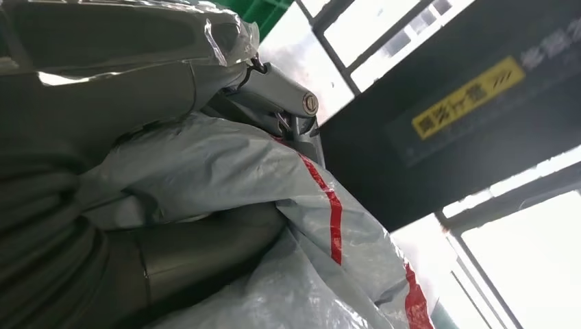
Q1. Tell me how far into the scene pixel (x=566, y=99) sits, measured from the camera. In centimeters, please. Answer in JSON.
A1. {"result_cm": 21}

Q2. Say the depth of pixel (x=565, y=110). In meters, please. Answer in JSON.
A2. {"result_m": 0.21}

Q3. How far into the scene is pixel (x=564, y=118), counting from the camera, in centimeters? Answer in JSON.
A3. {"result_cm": 22}

